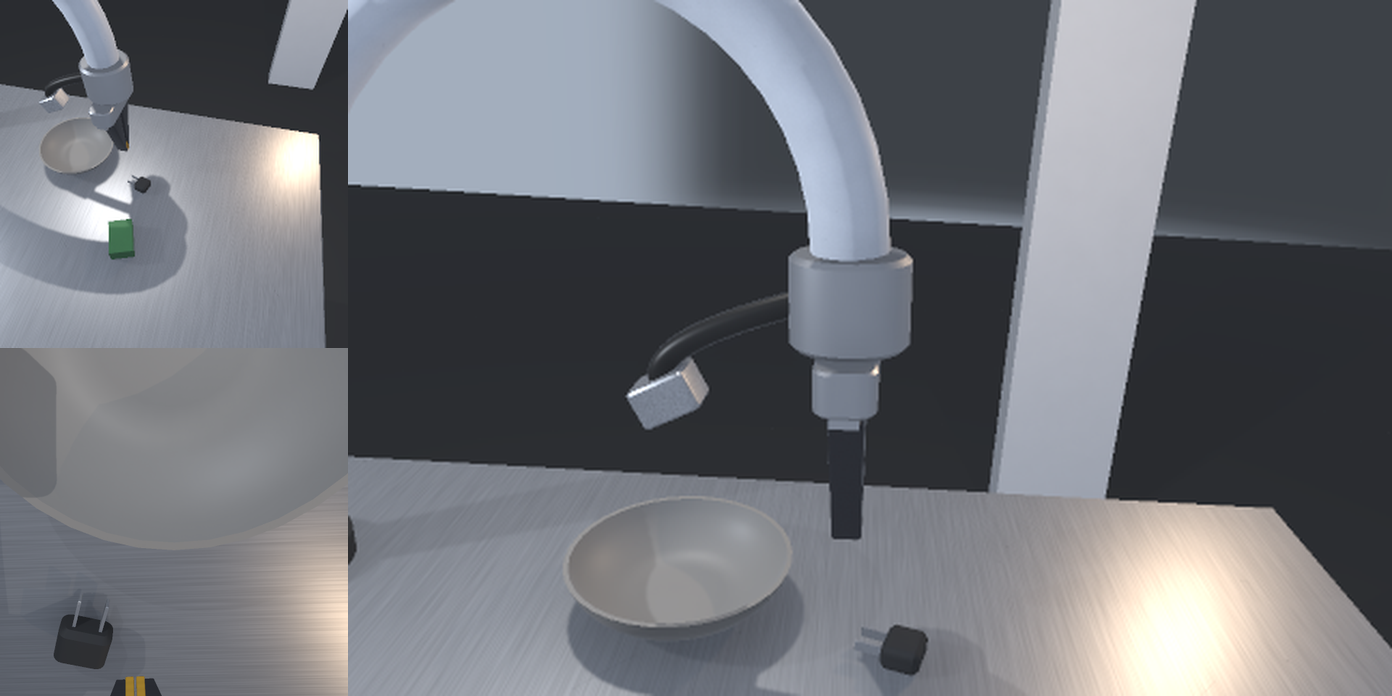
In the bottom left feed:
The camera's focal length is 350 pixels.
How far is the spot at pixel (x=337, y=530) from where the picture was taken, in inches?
I'd say 6.2 inches.
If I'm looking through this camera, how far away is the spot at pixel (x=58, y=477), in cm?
Close to 11.3 centimeters.
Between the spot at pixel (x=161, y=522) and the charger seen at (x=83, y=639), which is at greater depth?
Farther: the charger seen at (x=83, y=639)
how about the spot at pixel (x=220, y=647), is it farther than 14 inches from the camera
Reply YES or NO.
NO
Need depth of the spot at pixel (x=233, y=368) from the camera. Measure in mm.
Roughly 119 millimeters.
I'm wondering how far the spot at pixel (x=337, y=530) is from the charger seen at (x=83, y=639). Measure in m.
Around 0.123 meters.
